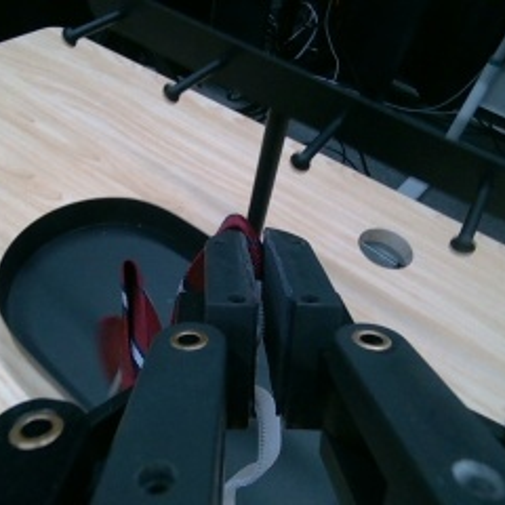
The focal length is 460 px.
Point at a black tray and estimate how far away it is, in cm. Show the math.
Pixel: (66, 255)
Edge pixels: (31, 354), (151, 205)
Size in pixels = sqrt((151 - 31)**2 + (354 - 205)**2) = 191 px
Physical size ~ 14.7 cm
Depth = focal length * physical size / size in pixels = 460 * 14.7 / 191 = 35.4 cm
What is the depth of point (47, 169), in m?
0.44
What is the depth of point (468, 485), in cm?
4.7
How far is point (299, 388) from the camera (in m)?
0.08
